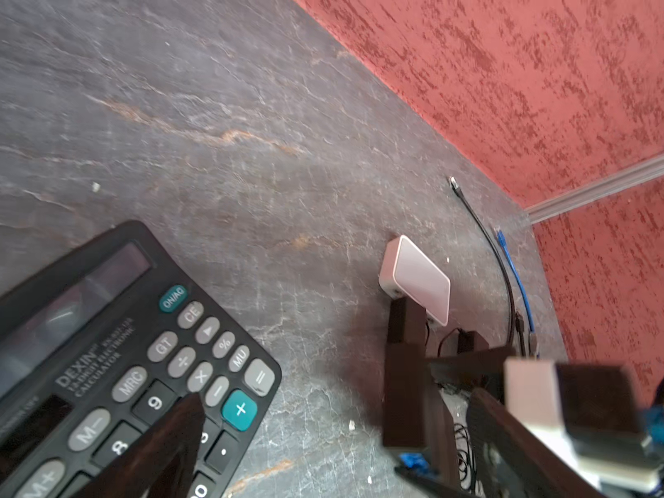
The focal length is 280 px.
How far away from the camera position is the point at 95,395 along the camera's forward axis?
0.452ft

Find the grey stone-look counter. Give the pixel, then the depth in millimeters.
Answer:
[241, 129], 275 millimeters

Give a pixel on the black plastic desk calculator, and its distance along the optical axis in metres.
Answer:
(81, 328), 0.138 metres

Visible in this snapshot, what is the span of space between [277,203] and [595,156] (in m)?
0.78

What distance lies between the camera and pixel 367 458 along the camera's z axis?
246 millimetres

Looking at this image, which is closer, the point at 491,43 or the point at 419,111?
the point at 491,43

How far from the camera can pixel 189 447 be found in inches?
3.40

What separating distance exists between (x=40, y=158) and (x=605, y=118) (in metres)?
0.85

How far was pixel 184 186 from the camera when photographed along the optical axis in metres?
0.22

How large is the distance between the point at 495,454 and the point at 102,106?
290 mm

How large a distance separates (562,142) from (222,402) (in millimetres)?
792

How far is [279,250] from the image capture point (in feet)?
0.85

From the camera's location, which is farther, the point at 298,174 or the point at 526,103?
the point at 526,103

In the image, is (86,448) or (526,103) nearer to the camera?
(86,448)

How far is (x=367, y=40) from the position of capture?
1.531 feet

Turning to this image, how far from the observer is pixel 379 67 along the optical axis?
0.50 metres

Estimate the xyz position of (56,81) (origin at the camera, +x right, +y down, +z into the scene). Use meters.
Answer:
(-0.188, -0.106, 0.192)

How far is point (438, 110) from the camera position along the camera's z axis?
0.56 meters

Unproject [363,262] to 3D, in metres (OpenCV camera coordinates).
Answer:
(0.036, 0.015, 0.320)
